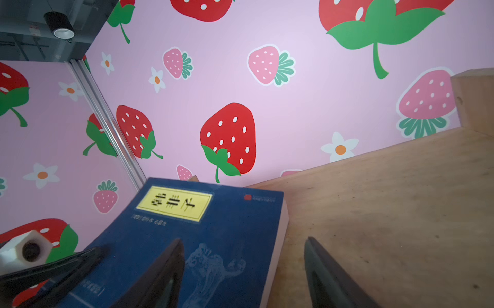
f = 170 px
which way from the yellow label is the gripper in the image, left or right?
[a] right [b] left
a
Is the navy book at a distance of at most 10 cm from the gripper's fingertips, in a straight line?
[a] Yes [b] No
a
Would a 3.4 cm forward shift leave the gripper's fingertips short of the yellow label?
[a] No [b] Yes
b
